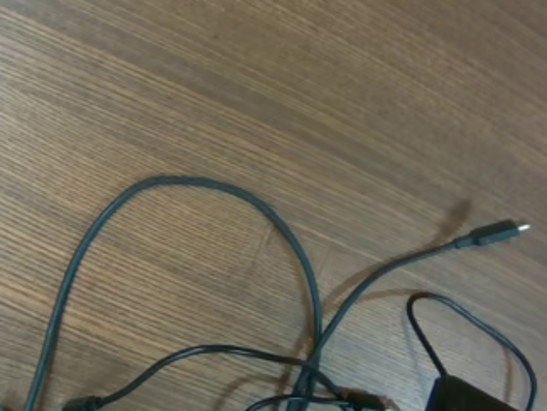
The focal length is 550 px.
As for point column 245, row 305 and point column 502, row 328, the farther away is point column 502, row 328.
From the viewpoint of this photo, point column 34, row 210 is 25.5 cm away.
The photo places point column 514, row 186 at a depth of 38.2 cm.
